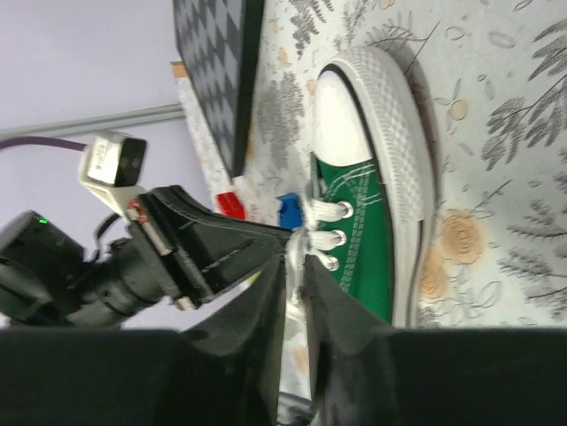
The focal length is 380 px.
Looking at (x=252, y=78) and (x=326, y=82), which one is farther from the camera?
(x=252, y=78)

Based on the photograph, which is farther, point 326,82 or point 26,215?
point 26,215

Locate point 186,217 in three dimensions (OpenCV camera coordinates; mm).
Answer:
(-76, 4, 302)

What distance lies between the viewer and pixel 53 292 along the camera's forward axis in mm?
303

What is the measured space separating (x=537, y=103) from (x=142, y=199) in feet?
0.850

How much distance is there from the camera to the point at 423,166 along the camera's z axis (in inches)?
7.41

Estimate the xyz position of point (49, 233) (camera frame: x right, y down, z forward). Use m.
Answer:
(-0.181, 0.016, 0.301)

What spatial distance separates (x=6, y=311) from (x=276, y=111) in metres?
0.287

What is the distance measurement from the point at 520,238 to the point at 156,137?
0.945m

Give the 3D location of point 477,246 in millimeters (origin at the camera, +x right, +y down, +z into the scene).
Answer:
(96, 16, 186)

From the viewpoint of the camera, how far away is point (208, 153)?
2.549 ft

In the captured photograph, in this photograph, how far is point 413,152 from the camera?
0.185 meters

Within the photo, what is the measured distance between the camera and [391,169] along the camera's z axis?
18.7 centimetres

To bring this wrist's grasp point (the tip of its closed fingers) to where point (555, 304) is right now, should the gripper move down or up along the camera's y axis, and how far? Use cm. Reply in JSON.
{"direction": "down", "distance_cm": 1.8}

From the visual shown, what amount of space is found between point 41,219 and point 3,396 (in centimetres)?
31.5

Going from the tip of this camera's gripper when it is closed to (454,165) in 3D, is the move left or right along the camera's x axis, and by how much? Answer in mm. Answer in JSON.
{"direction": "right", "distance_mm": 80}

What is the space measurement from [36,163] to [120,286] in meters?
0.743

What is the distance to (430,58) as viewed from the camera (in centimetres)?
18.6

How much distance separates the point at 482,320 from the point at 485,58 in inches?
5.04

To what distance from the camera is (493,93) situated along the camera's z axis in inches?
6.21

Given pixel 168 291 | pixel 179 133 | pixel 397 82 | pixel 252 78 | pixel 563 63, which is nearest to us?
pixel 563 63

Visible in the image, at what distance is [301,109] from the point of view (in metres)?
0.332

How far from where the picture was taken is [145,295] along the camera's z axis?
32.0 cm

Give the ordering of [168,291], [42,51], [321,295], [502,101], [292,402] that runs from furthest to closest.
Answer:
[42,51] > [292,402] > [168,291] > [502,101] > [321,295]

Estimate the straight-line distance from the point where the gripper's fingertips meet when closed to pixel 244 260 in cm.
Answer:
16.7

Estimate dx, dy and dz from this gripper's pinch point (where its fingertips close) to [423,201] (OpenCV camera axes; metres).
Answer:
(0.067, -0.026, 0.045)

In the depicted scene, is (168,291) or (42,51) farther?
(42,51)
